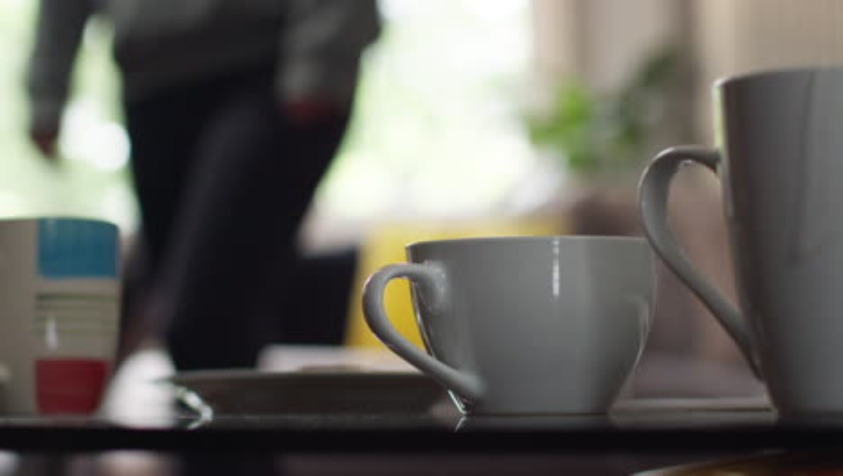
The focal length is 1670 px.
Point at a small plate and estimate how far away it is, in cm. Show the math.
Location: (305, 392)
Edge pixels: (175, 392), (445, 395)
Size in the image = sqrt((445 - 175)^2 + (395 - 392)^2) = 270 px
Real size: about 11.8 cm
Depth = focal length * real size / size in the image = 1670 * 11.8 / 270 = 73.0 cm
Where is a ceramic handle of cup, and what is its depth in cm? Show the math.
Location: (670, 247)
Edge pixels: (656, 155), (759, 377)
Size in the image = sqrt((759 - 656)^2 + (377 - 155)^2) = 245 px
Real size: about 9.8 cm
Depth = focal length * real size / size in the image = 1670 * 9.8 / 245 = 66.8 cm
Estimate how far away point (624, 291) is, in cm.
65.9
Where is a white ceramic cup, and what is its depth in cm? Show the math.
Location: (525, 320)
Edge pixels: (366, 316), (647, 320)
Size in the image = sqrt((647 - 366)^2 + (320 - 316)^2) = 281 px
Real size: about 11.0 cm
Depth = focal length * real size / size in the image = 1670 * 11.0 / 281 = 65.4 cm
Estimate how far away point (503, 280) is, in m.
0.65
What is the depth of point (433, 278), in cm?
65.7
